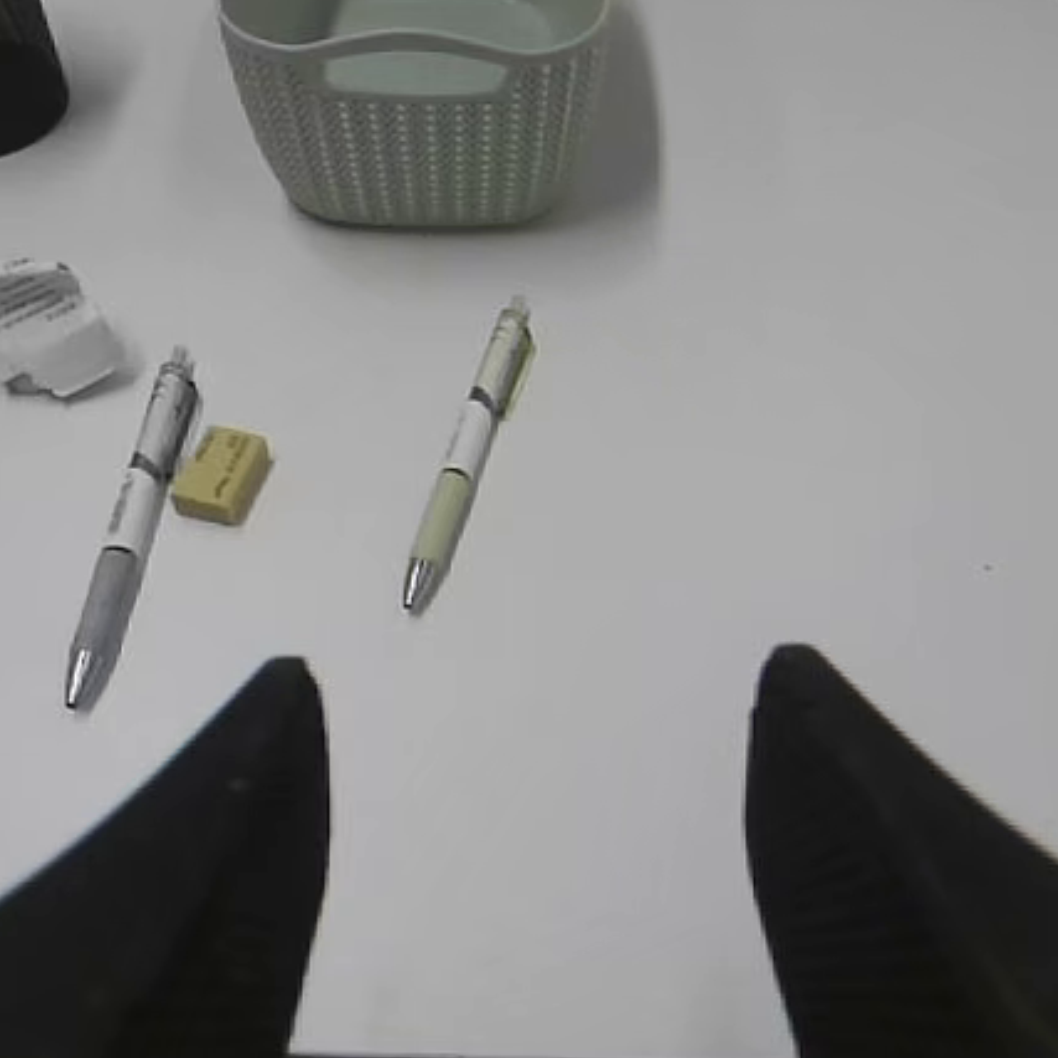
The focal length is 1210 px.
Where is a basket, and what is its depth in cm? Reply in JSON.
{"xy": [417, 80], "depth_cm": 46.3}
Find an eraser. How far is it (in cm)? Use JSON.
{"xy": [219, 484], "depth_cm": 40.4}
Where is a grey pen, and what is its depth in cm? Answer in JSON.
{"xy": [169, 415], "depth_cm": 42.4}
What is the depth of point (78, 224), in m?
0.494
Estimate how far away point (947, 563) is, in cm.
41.0
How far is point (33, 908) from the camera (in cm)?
7.7
